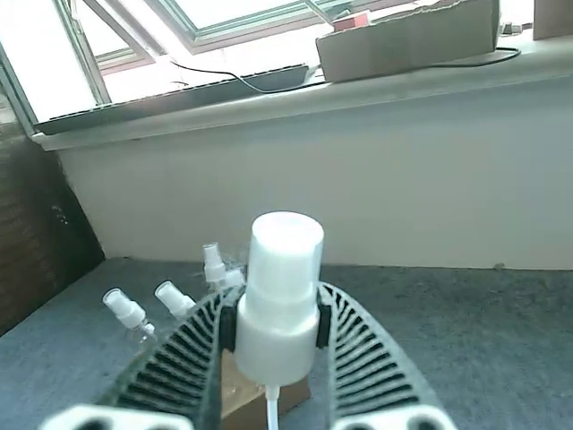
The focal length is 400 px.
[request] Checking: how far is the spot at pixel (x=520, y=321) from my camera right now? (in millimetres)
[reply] roughly 435 mm
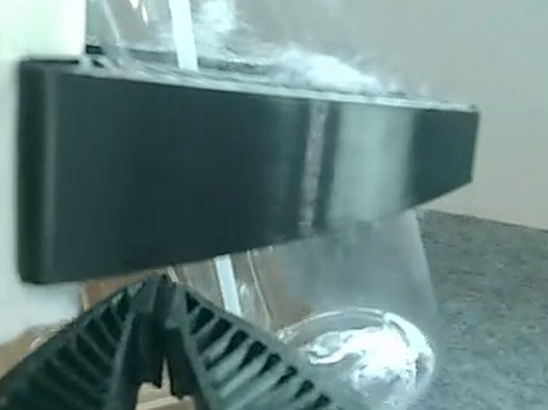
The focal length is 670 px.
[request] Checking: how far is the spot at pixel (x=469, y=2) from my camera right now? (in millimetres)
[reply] roughly 488 mm
